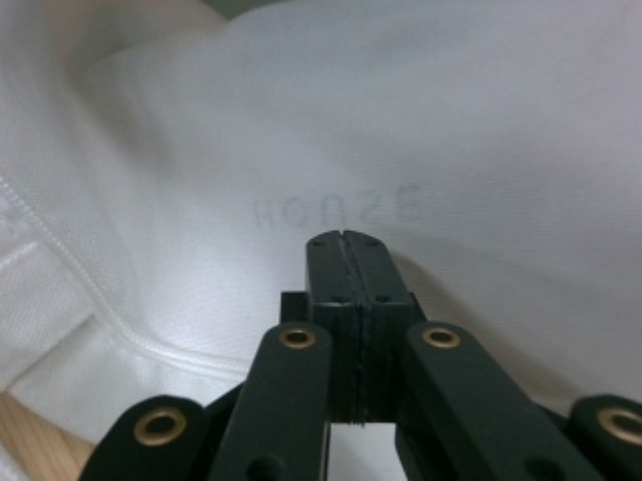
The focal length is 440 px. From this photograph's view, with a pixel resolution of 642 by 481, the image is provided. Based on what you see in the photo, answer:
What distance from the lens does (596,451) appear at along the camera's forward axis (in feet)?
0.18

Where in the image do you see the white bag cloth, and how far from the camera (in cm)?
(482,119), 12.3 cm

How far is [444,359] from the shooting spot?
67mm

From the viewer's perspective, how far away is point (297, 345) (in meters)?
0.07

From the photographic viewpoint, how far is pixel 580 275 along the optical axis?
11.8 cm

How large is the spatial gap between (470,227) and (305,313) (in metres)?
0.06

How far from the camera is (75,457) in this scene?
0.11m

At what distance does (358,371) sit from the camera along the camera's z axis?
82 mm

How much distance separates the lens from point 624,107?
0.381 ft

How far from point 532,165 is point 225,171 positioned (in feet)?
0.30

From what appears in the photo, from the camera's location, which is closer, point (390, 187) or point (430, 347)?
point (430, 347)

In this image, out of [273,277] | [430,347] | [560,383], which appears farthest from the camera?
[273,277]

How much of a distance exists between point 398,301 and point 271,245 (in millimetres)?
66

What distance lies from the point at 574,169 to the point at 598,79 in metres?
0.03

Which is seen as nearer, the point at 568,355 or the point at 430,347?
the point at 430,347

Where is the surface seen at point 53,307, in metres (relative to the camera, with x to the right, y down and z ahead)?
(-0.072, 0.018, 0.113)

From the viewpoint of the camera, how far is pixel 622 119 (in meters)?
0.12

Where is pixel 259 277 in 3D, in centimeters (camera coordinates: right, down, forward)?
(-1.9, 1.1, 13.4)
